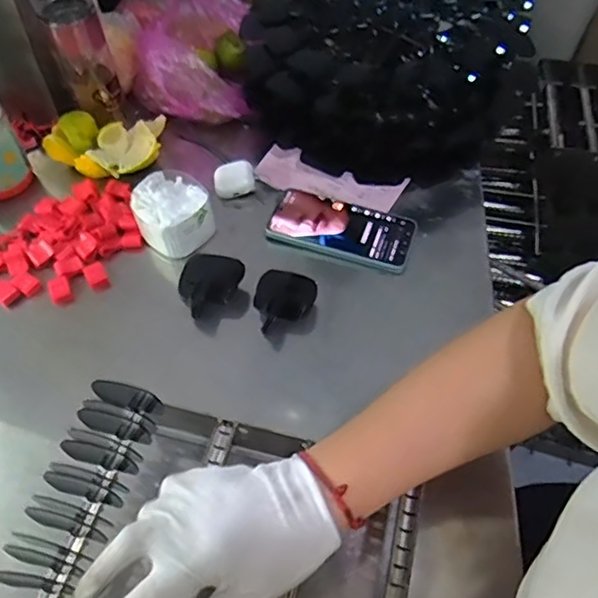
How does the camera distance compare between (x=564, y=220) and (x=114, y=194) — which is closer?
(x=114, y=194)

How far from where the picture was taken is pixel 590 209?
1.23 metres

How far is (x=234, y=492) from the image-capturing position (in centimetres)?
37.9

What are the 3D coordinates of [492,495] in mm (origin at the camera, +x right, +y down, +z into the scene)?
(201, 204, 606)

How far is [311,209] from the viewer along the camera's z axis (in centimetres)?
66.1

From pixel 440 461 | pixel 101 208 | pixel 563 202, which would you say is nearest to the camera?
pixel 440 461

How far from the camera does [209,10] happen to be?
80.8 centimetres

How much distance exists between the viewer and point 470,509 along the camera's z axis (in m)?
0.61

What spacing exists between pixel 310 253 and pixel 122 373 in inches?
9.26

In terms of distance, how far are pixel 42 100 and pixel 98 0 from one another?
197mm

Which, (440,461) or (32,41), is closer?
(440,461)

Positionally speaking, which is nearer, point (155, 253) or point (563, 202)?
point (155, 253)

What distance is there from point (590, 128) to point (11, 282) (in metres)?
1.16

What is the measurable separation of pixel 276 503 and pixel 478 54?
58.5 centimetres

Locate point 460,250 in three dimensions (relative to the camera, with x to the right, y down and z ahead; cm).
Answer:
(18.6, -5.6, 66.4)

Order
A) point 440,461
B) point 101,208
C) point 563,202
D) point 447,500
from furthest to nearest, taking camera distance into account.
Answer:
point 563,202, point 101,208, point 447,500, point 440,461

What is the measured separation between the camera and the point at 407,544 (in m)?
0.41

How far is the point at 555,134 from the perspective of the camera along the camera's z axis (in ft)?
4.00

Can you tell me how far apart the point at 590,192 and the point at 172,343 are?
3.242ft

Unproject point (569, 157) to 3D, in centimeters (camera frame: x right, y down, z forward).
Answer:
(54.4, -28.3, 114.7)

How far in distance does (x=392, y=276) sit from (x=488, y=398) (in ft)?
0.86

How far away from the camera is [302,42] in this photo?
71.9cm

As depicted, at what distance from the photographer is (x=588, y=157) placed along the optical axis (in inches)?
44.76
